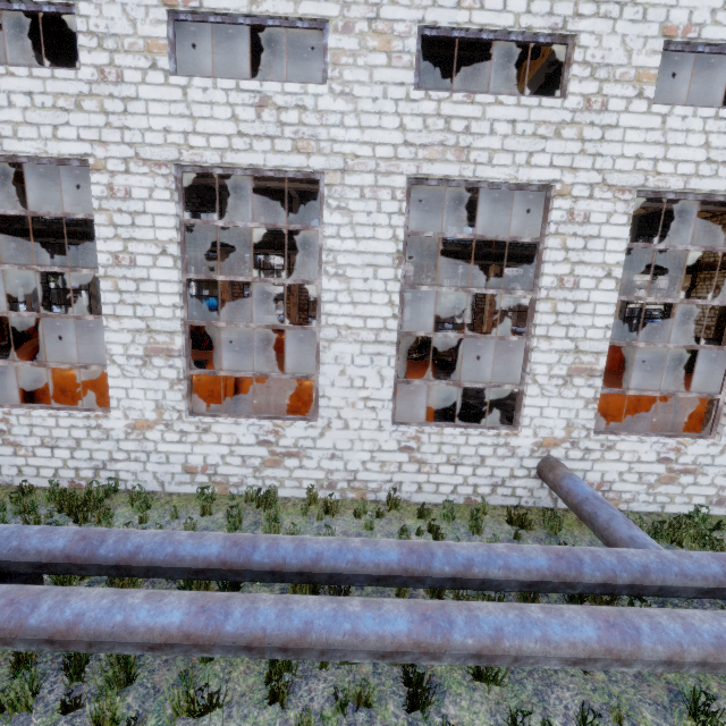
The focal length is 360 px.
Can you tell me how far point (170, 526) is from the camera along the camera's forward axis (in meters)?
7.10

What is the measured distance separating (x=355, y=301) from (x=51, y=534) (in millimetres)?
5990

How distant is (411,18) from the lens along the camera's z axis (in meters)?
6.52

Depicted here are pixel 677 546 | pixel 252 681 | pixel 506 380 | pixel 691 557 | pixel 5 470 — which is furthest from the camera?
pixel 506 380

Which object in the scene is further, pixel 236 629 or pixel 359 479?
pixel 359 479

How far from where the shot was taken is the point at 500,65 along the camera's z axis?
34.5ft

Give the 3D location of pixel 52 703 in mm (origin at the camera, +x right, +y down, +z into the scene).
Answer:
(-3472, 3815, 4062)

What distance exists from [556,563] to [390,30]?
911 centimetres

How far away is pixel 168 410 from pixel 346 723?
635 centimetres

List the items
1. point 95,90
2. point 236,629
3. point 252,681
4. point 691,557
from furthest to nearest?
point 95,90 → point 691,557 → point 252,681 → point 236,629

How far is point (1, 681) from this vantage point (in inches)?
168

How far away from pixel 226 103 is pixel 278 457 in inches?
280

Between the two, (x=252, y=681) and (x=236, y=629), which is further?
(x=252, y=681)

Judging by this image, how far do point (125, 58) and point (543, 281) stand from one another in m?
8.96

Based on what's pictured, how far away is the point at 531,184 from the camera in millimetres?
7133

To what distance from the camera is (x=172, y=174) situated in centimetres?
699

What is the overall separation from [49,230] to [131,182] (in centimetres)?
2347

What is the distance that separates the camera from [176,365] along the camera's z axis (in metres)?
7.71

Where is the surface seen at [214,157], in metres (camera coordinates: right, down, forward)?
(-2.83, -3.94, 6.94)

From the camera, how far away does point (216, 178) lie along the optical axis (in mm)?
7754

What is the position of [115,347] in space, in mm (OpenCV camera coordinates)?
(-5209, -322, 7629)

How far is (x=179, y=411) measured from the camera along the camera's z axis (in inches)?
311

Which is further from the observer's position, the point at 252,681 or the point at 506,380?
the point at 506,380
